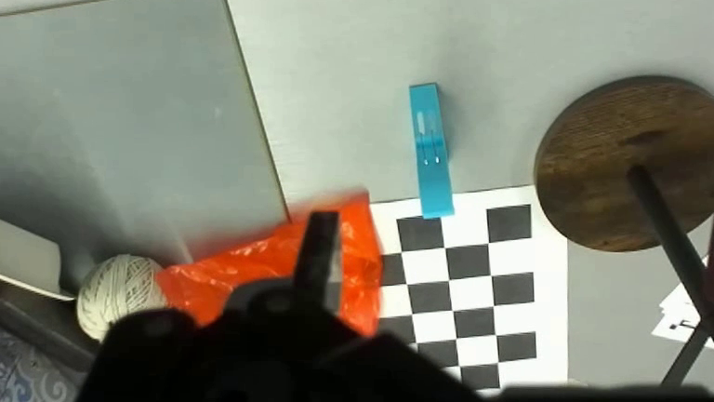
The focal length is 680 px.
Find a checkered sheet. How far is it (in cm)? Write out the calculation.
Position in the image: (476, 294)
Endpoints: (383, 298), (566, 282)
Span in the image = √((566 - 383)² + (298 - 282)²) = 184 px
Real span ≈ 17.6 cm
Distance from the camera = focal length · real span / span in the image = 680 · 17.6 / 184 = 65.0 cm
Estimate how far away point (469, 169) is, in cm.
58.0
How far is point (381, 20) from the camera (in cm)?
51.4
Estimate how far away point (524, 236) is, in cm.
61.7
